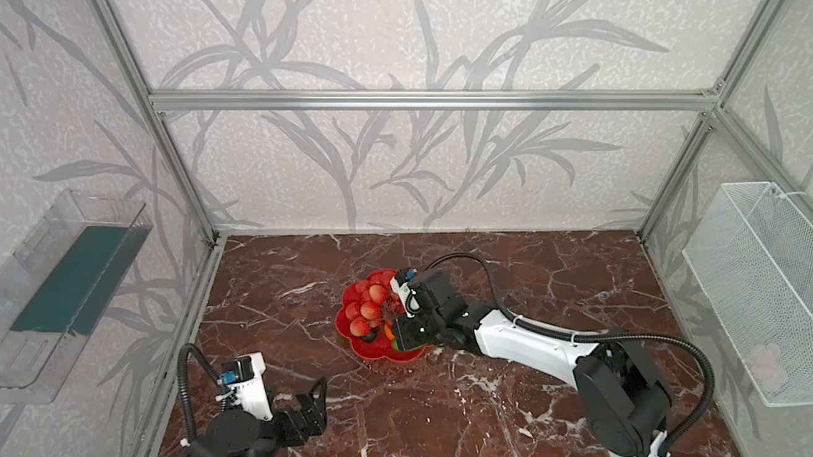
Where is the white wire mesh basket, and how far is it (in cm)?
(779, 320), 81.3 cm
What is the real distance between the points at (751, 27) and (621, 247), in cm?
53.7
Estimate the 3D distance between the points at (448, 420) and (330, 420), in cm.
23.6
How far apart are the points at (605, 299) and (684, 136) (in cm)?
41.6
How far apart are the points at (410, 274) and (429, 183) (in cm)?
39.1
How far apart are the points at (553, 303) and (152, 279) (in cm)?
92.1
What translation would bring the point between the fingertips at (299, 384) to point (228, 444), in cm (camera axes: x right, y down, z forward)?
-2.5, 1.2, -22.2
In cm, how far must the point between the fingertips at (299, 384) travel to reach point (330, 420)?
23.0
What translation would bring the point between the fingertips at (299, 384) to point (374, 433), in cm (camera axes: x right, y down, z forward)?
10.4, 13.9, 17.4
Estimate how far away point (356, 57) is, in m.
0.918
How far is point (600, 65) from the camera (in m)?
0.935
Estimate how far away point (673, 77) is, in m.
0.956
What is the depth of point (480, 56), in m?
0.923
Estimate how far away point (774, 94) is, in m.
0.851
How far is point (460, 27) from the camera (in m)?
0.878
